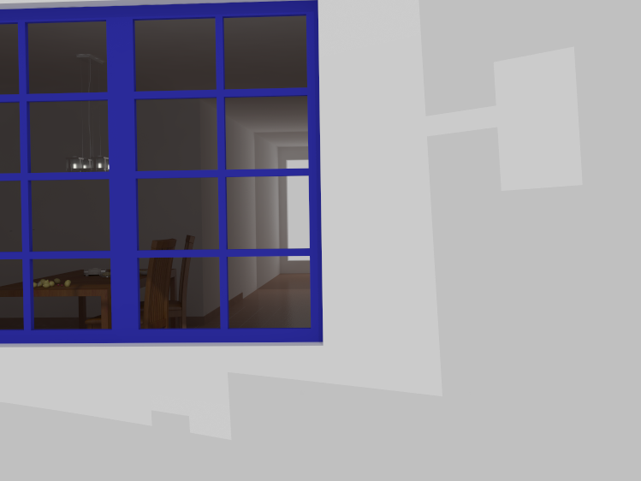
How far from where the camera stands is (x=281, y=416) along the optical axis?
314cm

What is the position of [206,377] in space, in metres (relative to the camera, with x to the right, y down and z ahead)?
(-0.47, 0.56, 3.16)

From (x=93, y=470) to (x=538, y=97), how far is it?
7.82ft

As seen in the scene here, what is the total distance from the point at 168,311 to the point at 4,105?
13.5 ft

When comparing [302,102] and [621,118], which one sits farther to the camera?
[302,102]

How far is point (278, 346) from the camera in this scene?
10.3ft

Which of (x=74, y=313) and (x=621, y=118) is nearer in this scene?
(x=621, y=118)

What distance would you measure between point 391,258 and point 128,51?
4.62 ft

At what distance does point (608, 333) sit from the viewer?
3028 mm

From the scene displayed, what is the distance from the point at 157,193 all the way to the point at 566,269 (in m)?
6.11

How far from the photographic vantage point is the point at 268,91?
3171mm

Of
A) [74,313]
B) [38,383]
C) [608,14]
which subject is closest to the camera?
[608,14]

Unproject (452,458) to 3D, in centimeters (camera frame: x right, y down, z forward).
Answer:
(54, 88, 310)

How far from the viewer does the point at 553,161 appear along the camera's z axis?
3015 millimetres

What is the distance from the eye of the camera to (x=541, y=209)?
3.03m

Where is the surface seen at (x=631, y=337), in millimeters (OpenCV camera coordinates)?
(1243, 388, 3022)

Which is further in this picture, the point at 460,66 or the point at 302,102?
the point at 302,102

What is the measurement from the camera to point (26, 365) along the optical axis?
321 cm

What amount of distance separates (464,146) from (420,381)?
3.17 feet

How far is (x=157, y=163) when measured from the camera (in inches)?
331

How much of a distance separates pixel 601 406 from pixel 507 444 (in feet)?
1.34

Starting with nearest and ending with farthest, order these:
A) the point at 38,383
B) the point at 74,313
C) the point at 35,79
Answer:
the point at 38,383
the point at 35,79
the point at 74,313

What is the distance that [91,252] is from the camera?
3253 millimetres
